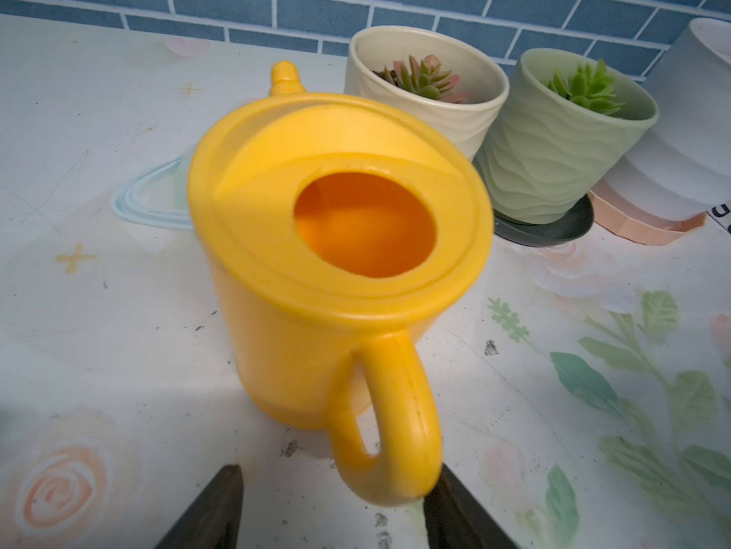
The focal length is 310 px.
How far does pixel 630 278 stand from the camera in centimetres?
29.5

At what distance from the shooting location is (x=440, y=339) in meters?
0.21

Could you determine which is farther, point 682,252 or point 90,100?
point 682,252

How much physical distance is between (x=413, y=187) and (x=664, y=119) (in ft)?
0.91

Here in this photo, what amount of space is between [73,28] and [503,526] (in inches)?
23.42

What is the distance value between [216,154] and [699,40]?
343mm

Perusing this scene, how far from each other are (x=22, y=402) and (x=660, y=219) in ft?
1.58

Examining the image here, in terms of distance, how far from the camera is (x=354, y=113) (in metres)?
0.10

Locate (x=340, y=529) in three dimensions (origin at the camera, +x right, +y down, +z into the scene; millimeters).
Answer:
(-12, 113, 139)

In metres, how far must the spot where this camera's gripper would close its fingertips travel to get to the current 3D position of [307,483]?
0.07

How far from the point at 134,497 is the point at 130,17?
514 mm

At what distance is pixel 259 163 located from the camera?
0.09 meters

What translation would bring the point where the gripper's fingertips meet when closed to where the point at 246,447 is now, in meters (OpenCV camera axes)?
(-0.051, 0.027, 0.056)

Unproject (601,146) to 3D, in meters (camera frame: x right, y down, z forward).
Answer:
(0.158, -0.080, 0.233)

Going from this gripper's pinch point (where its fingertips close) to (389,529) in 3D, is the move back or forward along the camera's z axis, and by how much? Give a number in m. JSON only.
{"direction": "forward", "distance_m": 0.053}

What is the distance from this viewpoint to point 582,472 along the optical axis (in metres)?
0.19

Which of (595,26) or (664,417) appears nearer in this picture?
(664,417)

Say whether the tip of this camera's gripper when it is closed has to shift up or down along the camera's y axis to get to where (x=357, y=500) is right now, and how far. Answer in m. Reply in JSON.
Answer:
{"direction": "down", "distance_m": 0.049}

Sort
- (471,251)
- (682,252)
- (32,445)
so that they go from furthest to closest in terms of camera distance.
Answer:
(682,252)
(32,445)
(471,251)

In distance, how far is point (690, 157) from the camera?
260mm

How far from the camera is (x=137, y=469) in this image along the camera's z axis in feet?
0.43

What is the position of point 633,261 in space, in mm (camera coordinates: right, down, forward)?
(241, -10, 309)

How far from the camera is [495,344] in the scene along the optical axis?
22.2 centimetres

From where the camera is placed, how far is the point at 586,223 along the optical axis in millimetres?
297

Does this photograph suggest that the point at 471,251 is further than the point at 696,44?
No

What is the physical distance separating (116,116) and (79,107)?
0.110ft

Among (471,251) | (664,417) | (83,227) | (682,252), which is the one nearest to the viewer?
(471,251)
